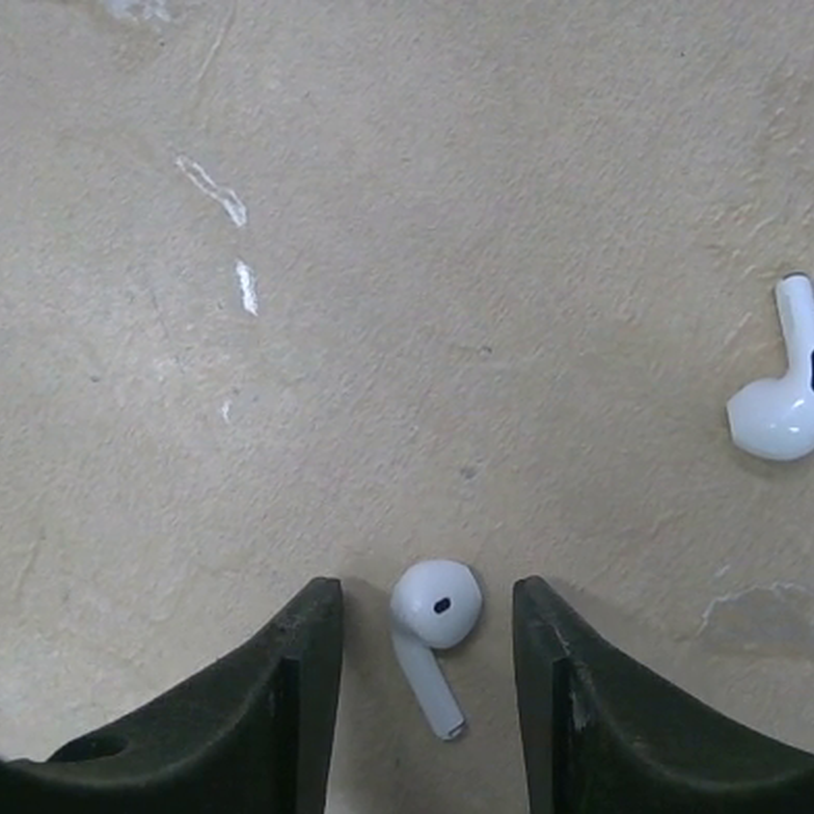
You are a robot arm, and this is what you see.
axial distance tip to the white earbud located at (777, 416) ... 1.9cm
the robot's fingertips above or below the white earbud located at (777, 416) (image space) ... below
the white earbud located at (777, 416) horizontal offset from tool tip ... right 6.1cm
